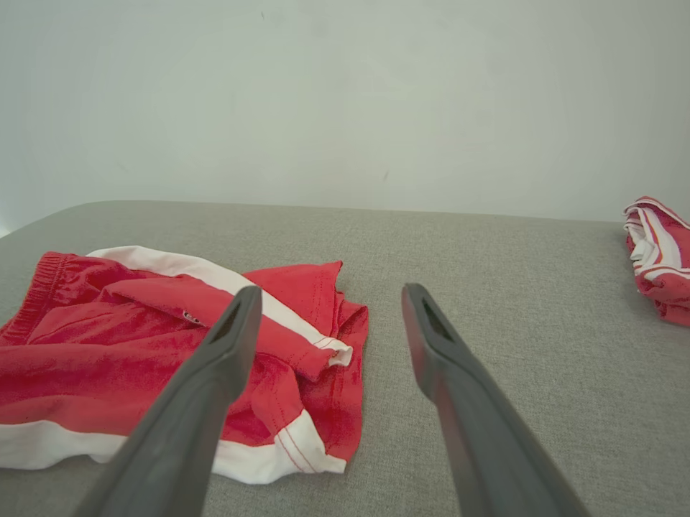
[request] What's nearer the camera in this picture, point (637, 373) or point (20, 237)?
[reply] Point (637, 373)
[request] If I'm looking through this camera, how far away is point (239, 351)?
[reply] 8.6 centimeters
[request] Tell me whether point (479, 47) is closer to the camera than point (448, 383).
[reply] No
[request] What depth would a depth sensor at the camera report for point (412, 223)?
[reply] 42.1 centimeters
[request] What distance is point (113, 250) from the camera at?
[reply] 32.4 centimeters
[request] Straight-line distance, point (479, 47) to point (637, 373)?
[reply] 46.4 centimeters
